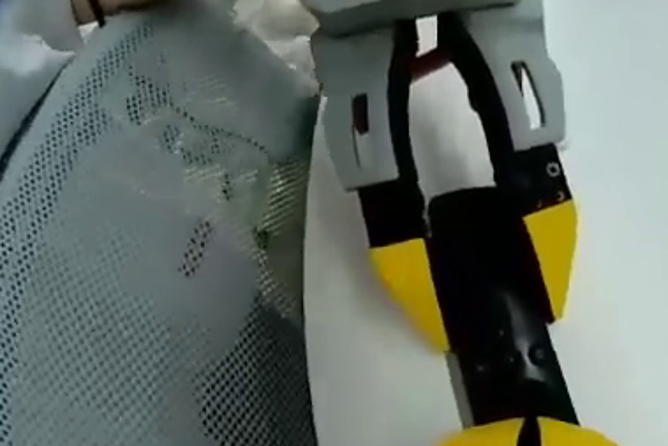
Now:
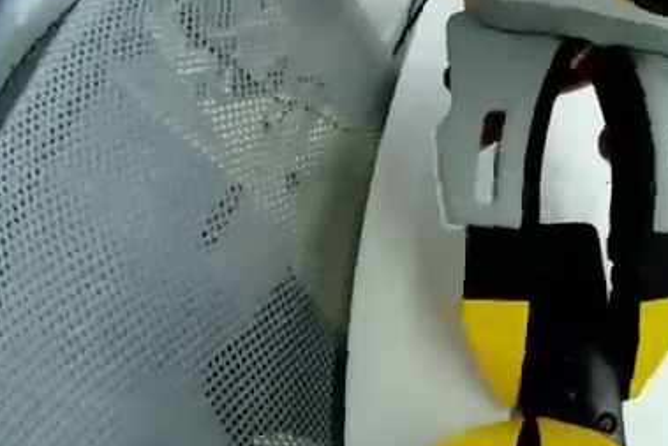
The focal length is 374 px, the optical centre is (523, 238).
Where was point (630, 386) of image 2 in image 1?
[550, 308]
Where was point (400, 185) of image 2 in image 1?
[330, 192]
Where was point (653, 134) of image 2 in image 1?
[493, 74]
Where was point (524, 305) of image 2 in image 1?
[419, 243]
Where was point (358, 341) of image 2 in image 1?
[311, 329]
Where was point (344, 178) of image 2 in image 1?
[291, 204]
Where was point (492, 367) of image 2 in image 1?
[415, 310]
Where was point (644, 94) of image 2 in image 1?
[477, 46]
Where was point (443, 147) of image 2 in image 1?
[327, 133]
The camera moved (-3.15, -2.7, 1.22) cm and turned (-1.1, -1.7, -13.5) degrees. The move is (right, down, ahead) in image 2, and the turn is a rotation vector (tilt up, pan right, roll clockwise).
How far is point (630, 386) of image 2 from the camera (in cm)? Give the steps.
In image 1: (550, 308)
Lens distortion: too large to triangulate
Estimated depth: about 12.8 cm
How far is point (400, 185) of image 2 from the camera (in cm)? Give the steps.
In image 1: (330, 192)
Lens distortion: too large to triangulate
Estimated depth: about 17.7 cm
